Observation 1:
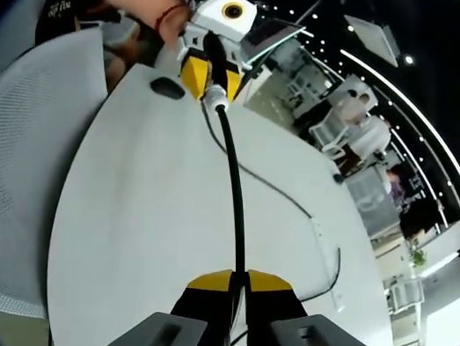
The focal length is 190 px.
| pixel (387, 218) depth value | 79.0 centimetres |
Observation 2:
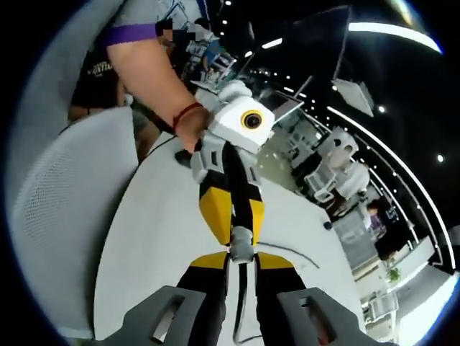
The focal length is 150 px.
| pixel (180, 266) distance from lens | 24.4 centimetres |
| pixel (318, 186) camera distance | 240.6 centimetres |
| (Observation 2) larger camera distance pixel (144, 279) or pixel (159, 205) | pixel (159, 205) |
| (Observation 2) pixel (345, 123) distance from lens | 379.6 centimetres |
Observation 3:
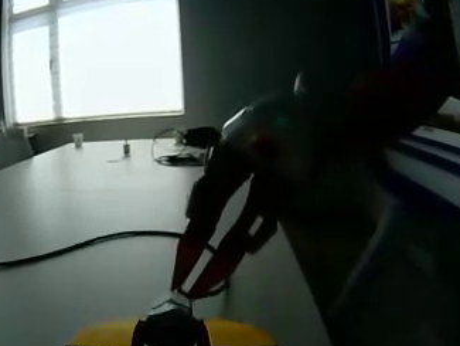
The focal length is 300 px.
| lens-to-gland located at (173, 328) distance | 10.3 centimetres |
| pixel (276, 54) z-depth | 223.0 centimetres |
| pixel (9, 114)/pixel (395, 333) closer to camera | pixel (395, 333) |
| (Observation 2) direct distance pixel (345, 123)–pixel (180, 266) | 548.8 centimetres |
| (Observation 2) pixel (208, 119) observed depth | 19.3 centimetres |
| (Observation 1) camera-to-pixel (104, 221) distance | 20.0 centimetres |
